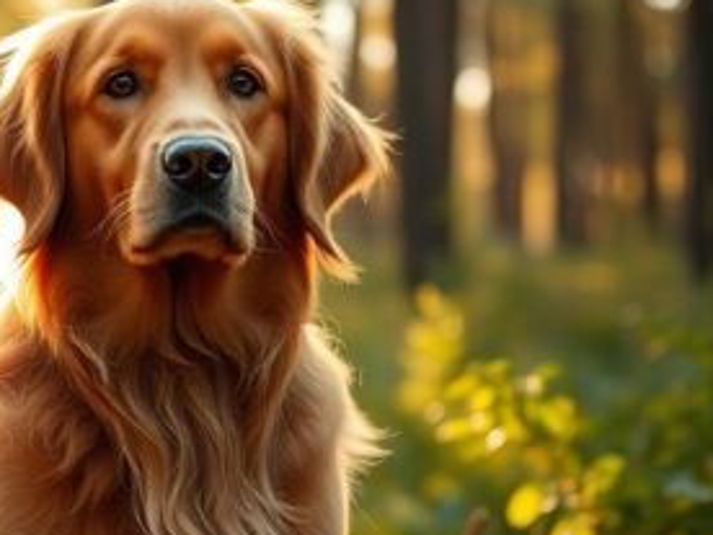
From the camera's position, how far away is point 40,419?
3231 mm

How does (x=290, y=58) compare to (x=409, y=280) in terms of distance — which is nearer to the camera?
(x=290, y=58)

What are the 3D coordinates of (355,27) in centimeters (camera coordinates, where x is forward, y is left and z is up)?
(3006, 4, 413)

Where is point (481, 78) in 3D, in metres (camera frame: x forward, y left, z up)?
(34.94, -2.43, 3.73)

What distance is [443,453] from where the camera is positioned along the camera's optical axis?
9.05m

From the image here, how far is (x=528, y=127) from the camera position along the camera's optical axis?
43674 millimetres

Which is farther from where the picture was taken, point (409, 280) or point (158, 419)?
point (409, 280)

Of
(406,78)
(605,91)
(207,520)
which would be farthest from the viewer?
(605,91)

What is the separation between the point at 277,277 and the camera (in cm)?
351

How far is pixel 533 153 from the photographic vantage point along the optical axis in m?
47.1

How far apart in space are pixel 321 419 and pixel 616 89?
32986 millimetres

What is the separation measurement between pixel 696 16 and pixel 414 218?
12.4 ft

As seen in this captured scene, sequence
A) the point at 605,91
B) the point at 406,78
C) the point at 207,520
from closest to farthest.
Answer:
the point at 207,520
the point at 406,78
the point at 605,91

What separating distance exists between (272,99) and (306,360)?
1.78 feet

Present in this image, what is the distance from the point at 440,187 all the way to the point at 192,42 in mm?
15148

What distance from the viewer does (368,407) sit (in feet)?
37.1

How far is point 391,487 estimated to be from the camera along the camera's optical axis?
9175 mm

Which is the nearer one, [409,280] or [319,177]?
[319,177]

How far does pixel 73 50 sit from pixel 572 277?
628 inches

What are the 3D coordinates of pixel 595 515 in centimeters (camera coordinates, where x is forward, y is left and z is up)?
(510, -68, -72)

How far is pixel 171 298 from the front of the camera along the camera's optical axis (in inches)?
135

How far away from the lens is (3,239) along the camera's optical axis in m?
3.64

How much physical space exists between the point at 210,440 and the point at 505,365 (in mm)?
1910
